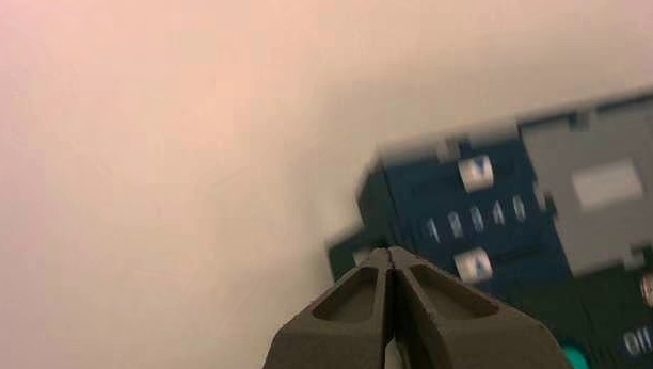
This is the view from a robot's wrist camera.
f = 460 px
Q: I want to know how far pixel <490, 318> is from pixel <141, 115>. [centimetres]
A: I get 36 cm.
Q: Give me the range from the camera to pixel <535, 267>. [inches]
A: Its depth is about 11 in.
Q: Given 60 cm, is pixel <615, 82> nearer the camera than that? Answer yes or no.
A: Yes
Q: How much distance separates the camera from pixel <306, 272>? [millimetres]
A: Roughly 358 mm from the viewpoint.
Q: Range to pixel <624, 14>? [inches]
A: Its depth is about 17 in.
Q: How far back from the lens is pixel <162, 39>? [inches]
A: It's roughly 16 in from the lens.
